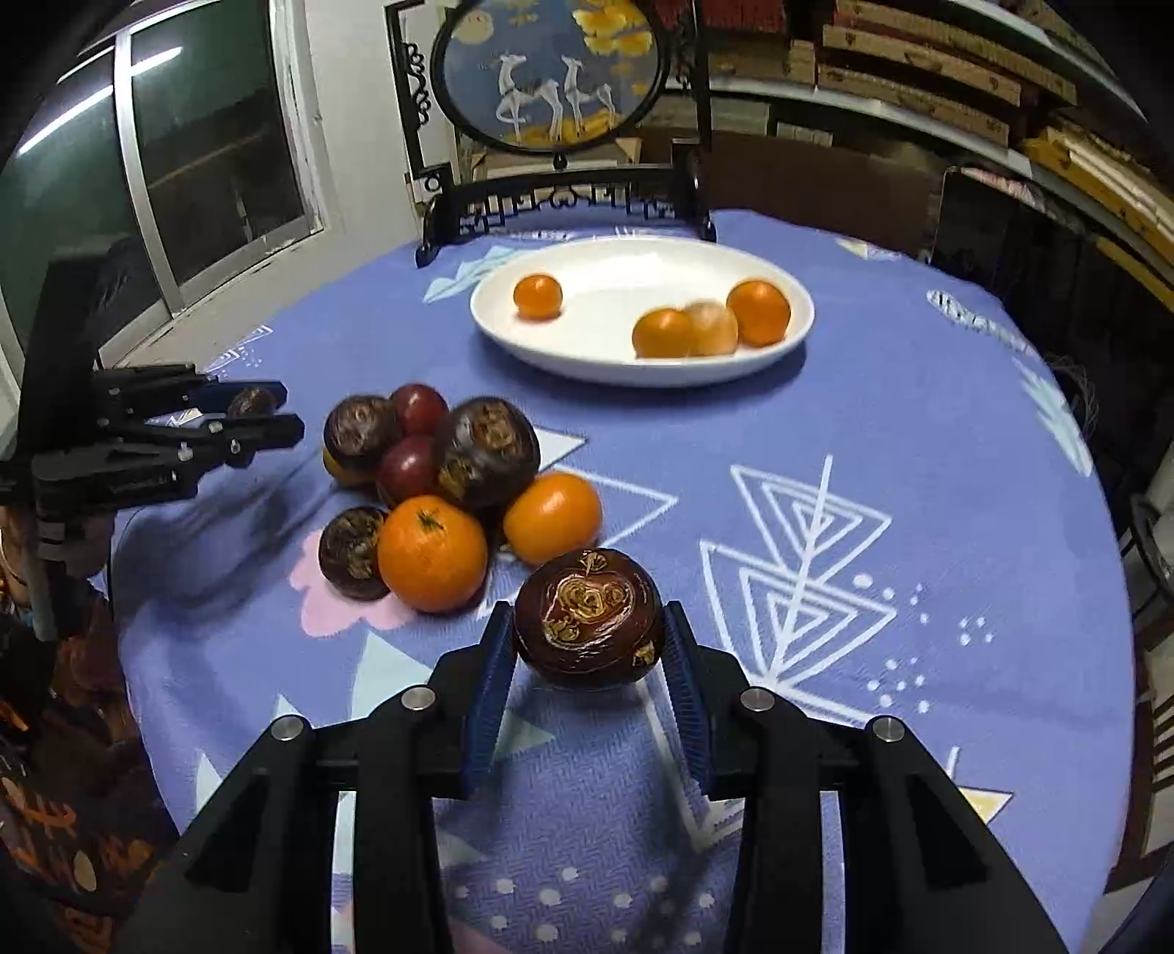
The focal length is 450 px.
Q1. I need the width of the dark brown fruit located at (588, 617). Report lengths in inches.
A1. 1.5 in

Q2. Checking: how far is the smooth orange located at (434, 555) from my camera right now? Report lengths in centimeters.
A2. 15.5 cm

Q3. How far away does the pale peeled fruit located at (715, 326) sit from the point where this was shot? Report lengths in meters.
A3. 0.259 m

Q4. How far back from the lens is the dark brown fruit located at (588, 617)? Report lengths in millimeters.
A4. 108 mm

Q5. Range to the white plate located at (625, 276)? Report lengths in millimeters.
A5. 382 mm

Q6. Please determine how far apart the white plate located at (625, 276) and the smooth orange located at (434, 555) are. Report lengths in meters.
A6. 0.333 m

